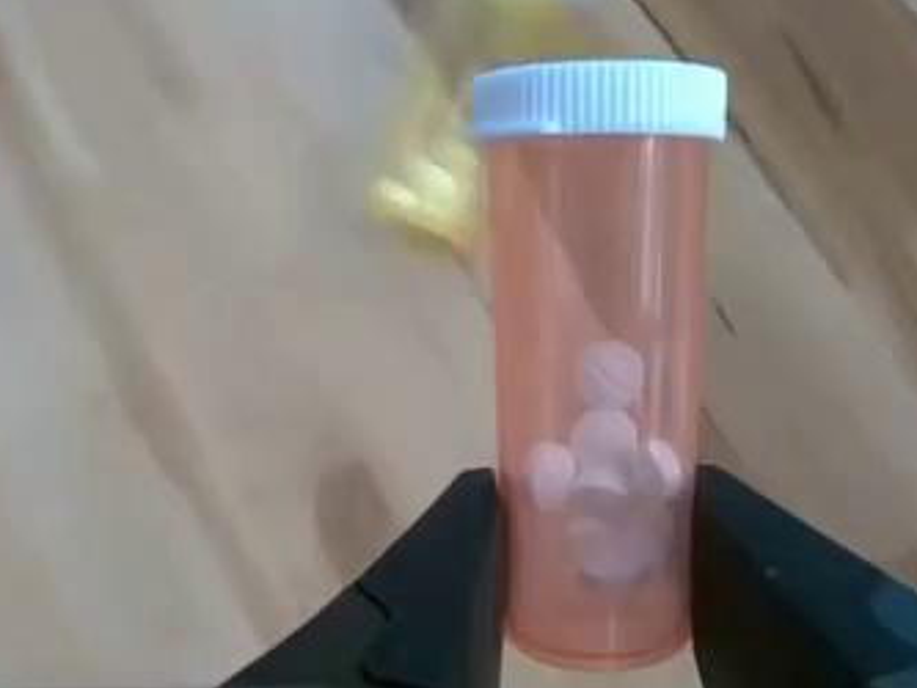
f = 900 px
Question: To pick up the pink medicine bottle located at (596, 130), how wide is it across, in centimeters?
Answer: Close to 2.2 centimeters.

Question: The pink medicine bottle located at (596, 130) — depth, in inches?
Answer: Maybe 3.5 inches.

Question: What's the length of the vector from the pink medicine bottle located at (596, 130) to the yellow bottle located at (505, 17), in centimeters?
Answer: It comes to 10.6 centimeters.

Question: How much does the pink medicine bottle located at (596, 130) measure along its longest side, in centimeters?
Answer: It's about 6.2 centimeters long.

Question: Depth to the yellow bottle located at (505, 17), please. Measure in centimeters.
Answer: Around 18.3 centimeters.

